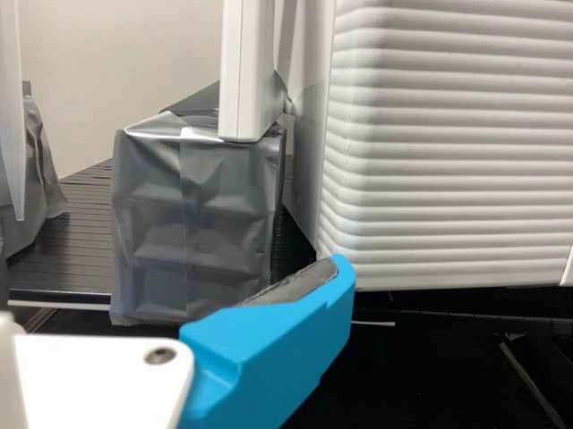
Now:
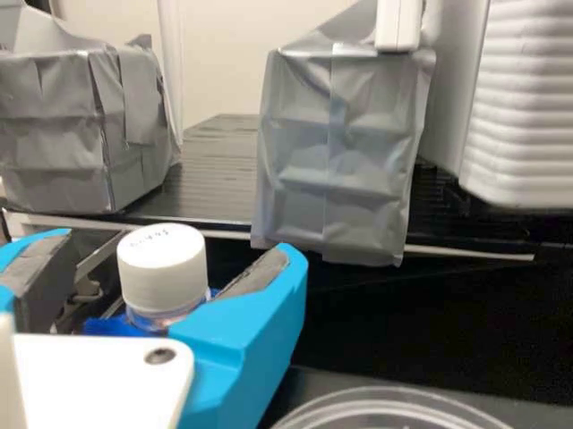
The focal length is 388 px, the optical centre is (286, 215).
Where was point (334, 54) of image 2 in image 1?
[182, 138]
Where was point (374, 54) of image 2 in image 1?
[221, 140]
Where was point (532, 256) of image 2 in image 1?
[393, 323]
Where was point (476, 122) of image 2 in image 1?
[324, 206]
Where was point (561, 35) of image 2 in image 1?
[380, 139]
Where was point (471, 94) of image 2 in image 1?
[320, 178]
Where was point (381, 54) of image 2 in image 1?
[227, 142]
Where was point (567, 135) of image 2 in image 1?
[393, 227]
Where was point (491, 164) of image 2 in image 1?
[334, 250]
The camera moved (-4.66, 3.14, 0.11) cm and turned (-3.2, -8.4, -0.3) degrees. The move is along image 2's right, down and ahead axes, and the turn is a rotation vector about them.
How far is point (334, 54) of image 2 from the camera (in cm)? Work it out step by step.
Same point in image 1: (182, 138)
Lens distortion: small
Without the rotation = (182, 138) rotated by (3.2, 8.4, 0.3) degrees = (241, 117)
Parallax in x = 241 - 334 = -93 px
Pixels from centre = 241 - 286 = -45 px
Depth = (focal length * move right - pixels from centre * move ahead) / parallax = (388 * (-4.66) - (-45) * 0.11) / (-93) = (-1808.08 - (-4.95)) / (-93) = -1803.13 / (-93) = 19.4 cm
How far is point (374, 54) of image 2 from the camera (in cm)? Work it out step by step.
Same point in image 1: (221, 140)
Lens distortion: small
Without the rotation = (221, 140) rotated by (3.2, 8.4, 0.3) degrees = (278, 118)
Parallax in x = 278 - 374 = -96 px
Pixels from centre = 278 - 286 = -8 px
Depth = (focal length * move right - pixels from centre * move ahead) / parallax = (388 * (-4.66) - (-8) * 0.11) / (-96) = (-1808.08 - (-0.88)) / (-96) = -1807.2 / (-96) = 18.8 cm
